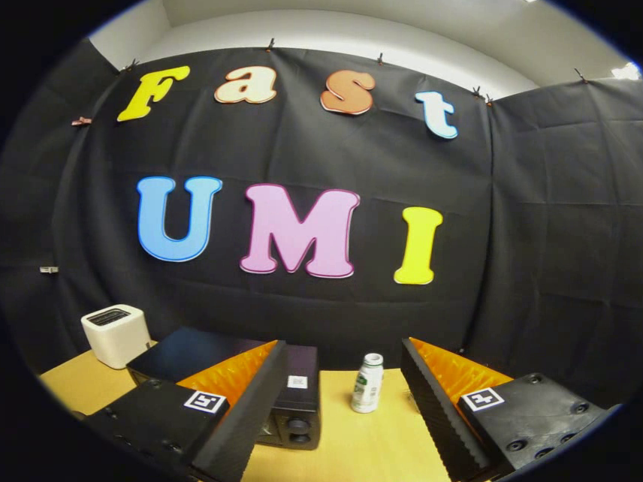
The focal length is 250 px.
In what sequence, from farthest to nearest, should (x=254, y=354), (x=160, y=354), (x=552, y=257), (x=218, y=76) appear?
(x=218, y=76) > (x=552, y=257) > (x=160, y=354) > (x=254, y=354)

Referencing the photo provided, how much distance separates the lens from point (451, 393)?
0.070 meters

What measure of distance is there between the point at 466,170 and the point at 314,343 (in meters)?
0.951

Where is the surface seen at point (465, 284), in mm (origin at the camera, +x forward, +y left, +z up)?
(836, -560, -202)

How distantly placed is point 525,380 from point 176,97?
1160 millimetres

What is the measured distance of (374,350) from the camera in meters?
0.787

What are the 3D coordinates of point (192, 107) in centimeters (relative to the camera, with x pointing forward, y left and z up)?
(69.7, 50.1, 56.2)

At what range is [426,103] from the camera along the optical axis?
0.804 meters

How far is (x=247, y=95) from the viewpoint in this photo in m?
0.726

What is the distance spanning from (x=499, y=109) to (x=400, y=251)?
0.979m

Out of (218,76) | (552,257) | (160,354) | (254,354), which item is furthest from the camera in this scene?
(218,76)

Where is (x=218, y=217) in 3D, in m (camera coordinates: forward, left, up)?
(0.733, 0.327, 0.085)

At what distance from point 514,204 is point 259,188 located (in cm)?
97.6

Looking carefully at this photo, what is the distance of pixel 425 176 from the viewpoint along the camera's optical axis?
81.1 centimetres

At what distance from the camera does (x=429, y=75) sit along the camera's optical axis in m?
0.814

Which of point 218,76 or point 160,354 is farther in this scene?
point 218,76

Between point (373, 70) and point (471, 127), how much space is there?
20.36 inches

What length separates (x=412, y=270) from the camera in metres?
0.805

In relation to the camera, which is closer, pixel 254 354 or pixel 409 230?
pixel 254 354

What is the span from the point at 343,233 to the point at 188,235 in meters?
0.509

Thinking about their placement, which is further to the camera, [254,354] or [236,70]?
[236,70]

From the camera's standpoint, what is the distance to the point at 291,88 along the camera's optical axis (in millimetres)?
740

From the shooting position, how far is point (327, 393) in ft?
1.760
